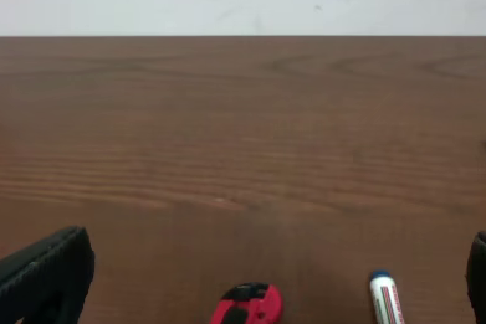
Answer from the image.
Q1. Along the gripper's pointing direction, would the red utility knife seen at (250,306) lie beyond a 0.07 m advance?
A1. yep

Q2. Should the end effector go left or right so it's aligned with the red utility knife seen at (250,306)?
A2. left

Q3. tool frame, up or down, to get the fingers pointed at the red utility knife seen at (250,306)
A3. down

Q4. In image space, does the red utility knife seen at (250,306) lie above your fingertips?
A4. nope

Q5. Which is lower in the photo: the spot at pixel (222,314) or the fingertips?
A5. the spot at pixel (222,314)

